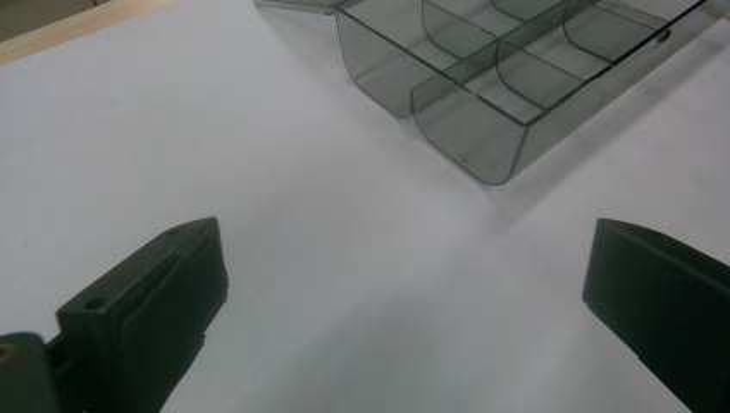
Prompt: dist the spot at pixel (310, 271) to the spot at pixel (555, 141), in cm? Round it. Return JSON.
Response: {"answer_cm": 12}

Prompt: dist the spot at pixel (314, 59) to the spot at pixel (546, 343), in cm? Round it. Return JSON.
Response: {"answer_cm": 20}

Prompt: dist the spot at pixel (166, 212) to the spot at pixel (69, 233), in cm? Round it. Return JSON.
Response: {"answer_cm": 5}

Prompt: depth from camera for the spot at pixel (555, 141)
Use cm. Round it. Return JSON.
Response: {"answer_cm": 17}

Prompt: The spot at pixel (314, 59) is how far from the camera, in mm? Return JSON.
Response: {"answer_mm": 240}

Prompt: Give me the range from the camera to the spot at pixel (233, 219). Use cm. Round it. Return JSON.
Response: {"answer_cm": 17}

